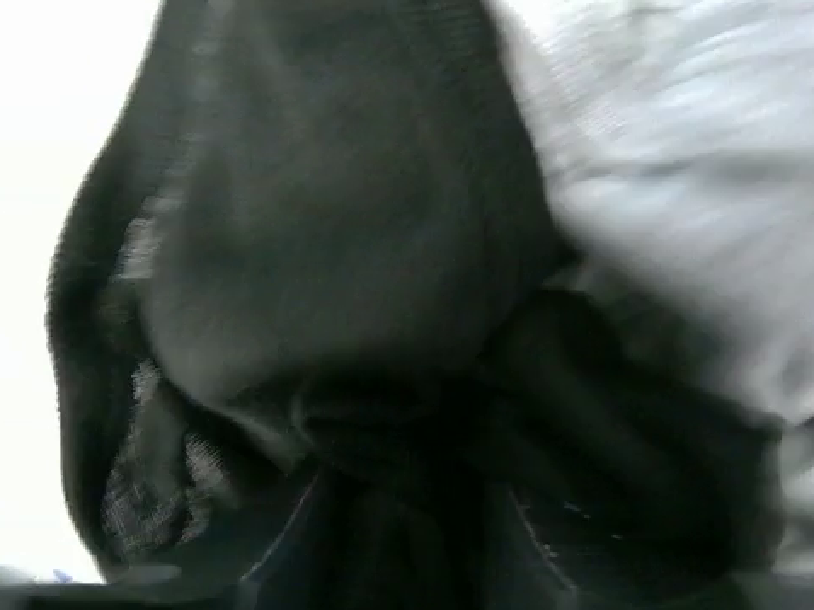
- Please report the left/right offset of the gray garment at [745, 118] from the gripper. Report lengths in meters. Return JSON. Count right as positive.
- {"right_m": 0.050}
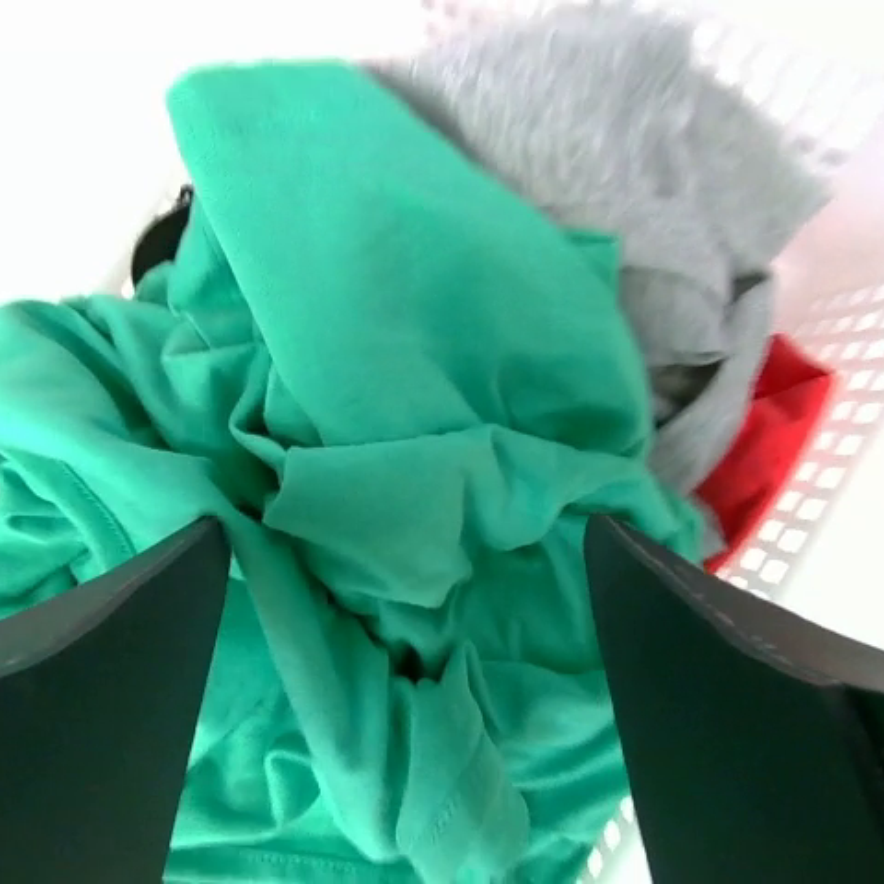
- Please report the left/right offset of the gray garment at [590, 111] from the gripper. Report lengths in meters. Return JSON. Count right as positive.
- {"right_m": 0.049}
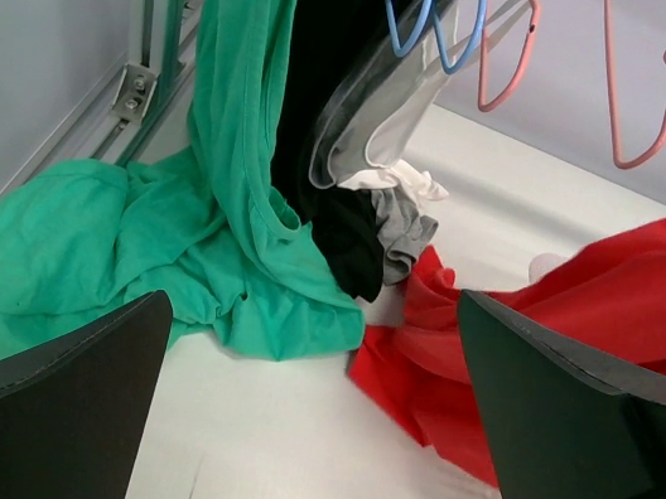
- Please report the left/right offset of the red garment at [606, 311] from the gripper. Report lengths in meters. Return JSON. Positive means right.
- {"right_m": 0.165}
